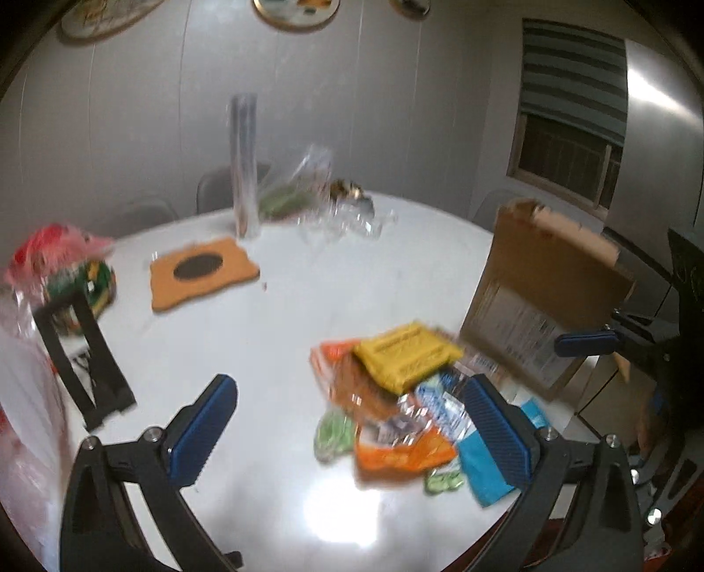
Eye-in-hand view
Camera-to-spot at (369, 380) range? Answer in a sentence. The camera sees the spot at (369, 380) at a depth of 0.244 metres.
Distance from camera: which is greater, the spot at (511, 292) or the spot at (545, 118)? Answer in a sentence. For the spot at (511, 292) versus the spot at (545, 118), the deeper object is the spot at (545, 118).
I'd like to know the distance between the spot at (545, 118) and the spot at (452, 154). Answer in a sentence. As the crow flies, the spot at (545, 118) to the spot at (452, 154) is 0.820 metres.
